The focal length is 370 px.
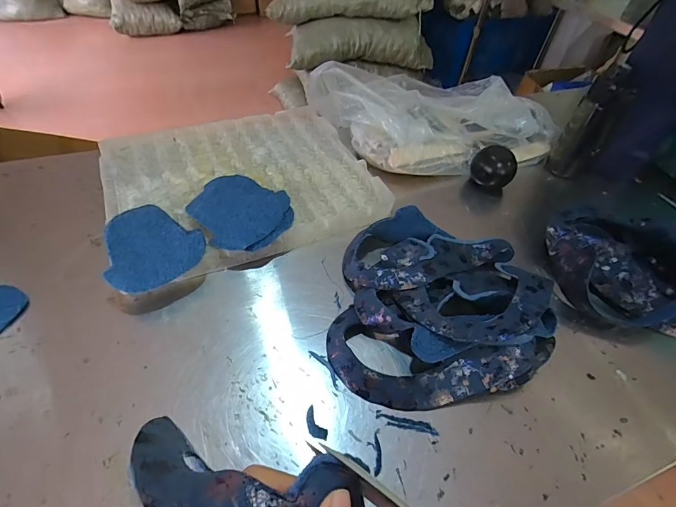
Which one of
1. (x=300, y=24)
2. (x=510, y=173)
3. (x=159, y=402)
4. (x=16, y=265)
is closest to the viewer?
(x=159, y=402)

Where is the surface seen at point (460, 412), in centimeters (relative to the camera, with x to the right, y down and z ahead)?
(14.2, 18.3, 42.2)

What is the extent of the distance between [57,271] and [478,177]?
73.8 centimetres

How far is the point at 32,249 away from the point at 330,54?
227.7cm

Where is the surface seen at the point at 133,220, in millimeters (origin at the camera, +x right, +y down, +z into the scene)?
(-311, -50, 554)

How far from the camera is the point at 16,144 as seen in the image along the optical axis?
1.653 metres

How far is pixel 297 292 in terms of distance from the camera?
0.530 meters

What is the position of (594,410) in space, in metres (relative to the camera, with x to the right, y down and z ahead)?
(0.310, 0.190, 0.442)

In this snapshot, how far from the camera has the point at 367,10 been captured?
2.365 metres

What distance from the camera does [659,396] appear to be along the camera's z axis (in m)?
0.458

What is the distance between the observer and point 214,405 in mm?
412

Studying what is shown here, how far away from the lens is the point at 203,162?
2.268 ft

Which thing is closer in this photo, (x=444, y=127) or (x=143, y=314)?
(x=143, y=314)

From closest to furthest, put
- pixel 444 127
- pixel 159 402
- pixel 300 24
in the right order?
pixel 159 402 → pixel 444 127 → pixel 300 24

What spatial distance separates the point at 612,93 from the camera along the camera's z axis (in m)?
0.650

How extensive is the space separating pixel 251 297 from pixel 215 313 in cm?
5.2

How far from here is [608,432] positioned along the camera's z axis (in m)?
0.424

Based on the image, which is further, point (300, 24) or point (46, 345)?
point (300, 24)

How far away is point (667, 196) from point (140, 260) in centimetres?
104.1

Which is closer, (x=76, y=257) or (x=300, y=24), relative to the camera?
(x=76, y=257)

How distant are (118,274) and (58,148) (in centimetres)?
180.3

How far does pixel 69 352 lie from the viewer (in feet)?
1.458

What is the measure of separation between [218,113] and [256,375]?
8.288 feet
